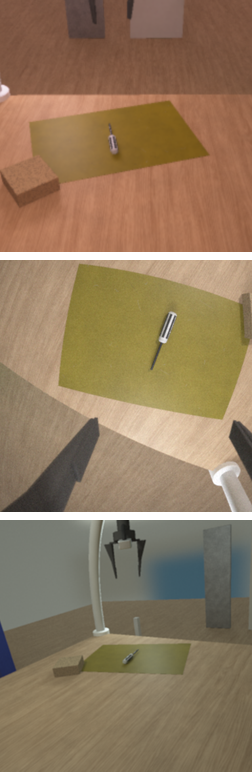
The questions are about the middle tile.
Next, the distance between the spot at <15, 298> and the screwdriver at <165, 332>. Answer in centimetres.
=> 36.3
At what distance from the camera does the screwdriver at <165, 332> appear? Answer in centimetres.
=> 35.1
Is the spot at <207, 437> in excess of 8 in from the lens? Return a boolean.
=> true
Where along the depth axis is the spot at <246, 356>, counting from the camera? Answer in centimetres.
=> 36.7
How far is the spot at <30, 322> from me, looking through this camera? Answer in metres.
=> 0.386
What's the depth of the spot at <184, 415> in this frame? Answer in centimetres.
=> 42.9
